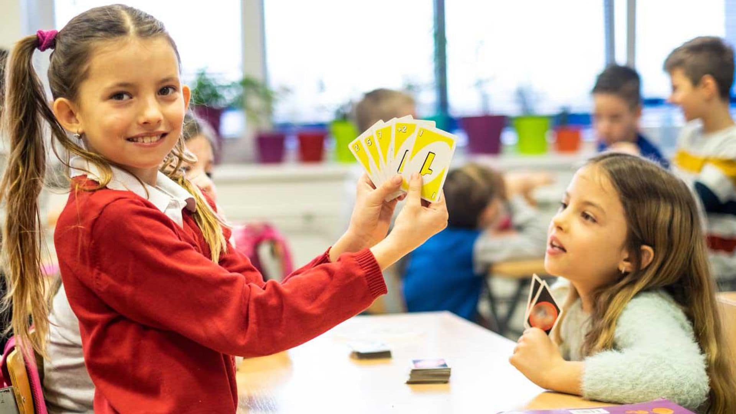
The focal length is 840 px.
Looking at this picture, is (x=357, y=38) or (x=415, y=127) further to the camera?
(x=357, y=38)

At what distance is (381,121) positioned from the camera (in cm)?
157

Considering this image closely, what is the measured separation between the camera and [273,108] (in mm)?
5309

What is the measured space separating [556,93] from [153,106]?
4611mm

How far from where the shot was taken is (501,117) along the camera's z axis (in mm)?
5324

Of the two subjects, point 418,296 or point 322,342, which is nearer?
point 322,342

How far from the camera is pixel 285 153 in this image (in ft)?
17.4

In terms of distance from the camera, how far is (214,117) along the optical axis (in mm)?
4988

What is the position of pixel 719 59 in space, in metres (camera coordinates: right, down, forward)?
(1.41, -0.59, 3.35)

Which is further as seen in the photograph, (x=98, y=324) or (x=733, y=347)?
(x=733, y=347)

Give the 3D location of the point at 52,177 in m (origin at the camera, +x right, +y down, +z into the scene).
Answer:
(-0.55, -0.05, 1.45)

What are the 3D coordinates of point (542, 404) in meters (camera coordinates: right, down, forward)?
(0.33, 0.37, 1.57)

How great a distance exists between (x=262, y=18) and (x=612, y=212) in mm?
3791

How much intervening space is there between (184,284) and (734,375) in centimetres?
113

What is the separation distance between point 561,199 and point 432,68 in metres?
1.33

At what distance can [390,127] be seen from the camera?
58.7 inches

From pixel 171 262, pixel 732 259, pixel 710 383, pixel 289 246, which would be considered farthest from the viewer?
pixel 289 246

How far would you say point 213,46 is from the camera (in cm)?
517

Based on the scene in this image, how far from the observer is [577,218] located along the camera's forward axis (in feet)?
6.17

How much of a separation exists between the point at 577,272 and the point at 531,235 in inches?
101

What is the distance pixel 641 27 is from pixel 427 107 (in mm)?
1547

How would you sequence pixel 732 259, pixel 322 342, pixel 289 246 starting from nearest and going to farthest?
1. pixel 322 342
2. pixel 732 259
3. pixel 289 246

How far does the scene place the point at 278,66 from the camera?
5.31 metres
